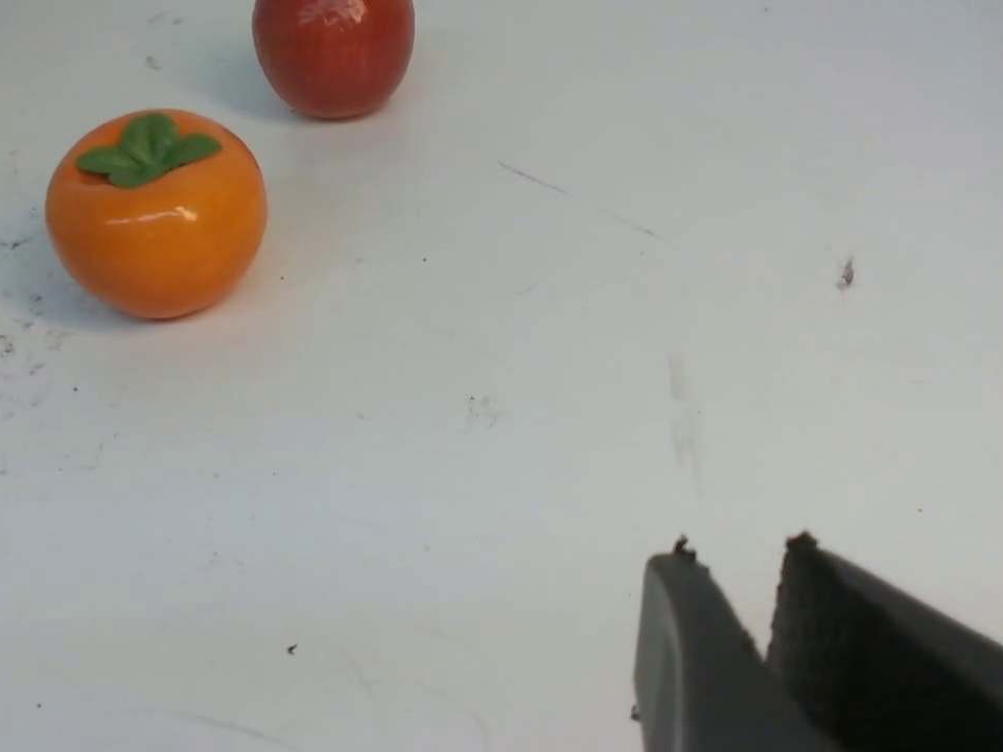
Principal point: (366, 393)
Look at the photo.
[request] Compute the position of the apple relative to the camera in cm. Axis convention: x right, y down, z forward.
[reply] [-1.7, -16.1, 43.6]
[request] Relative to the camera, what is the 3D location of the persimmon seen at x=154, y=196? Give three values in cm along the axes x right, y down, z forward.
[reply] [-7.5, -6.9, 33.5]
